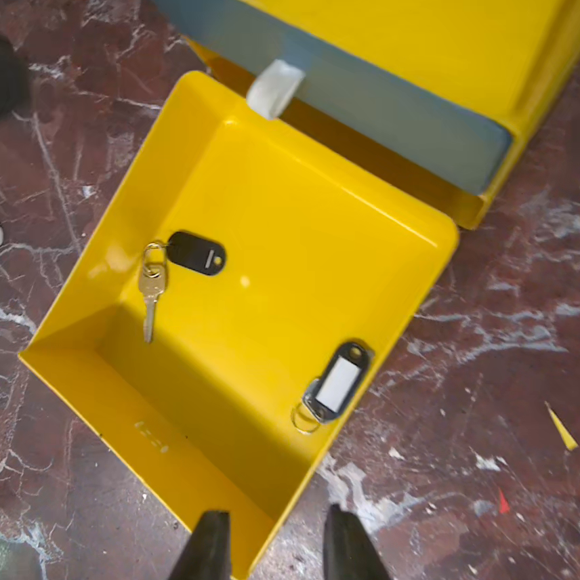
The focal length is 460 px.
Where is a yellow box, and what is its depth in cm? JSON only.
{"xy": [337, 247], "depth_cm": 29.3}
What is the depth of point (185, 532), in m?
0.309
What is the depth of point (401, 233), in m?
0.281
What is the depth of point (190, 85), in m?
0.284
